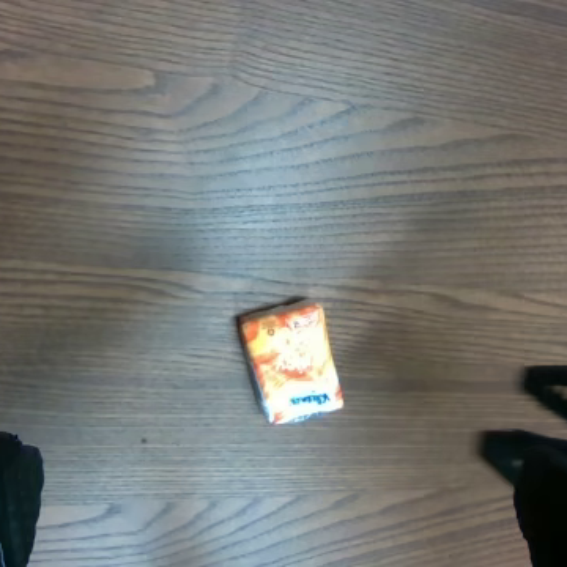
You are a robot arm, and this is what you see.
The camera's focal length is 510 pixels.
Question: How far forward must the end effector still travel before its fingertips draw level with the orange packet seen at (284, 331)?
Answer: 20.8 cm

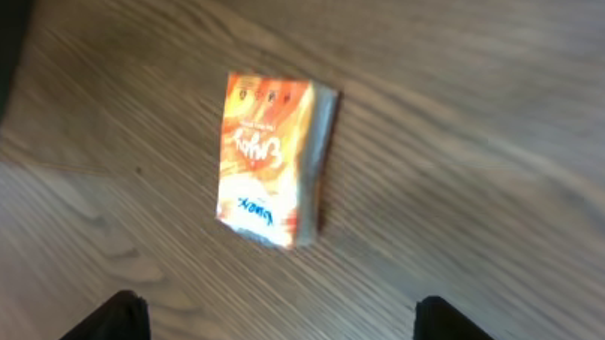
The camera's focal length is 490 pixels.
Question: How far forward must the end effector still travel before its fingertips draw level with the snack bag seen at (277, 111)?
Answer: 13.1 cm

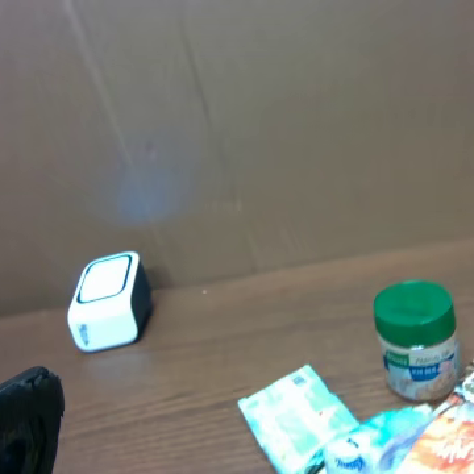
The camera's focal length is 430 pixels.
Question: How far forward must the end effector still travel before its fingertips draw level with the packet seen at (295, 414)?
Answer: 19.2 cm

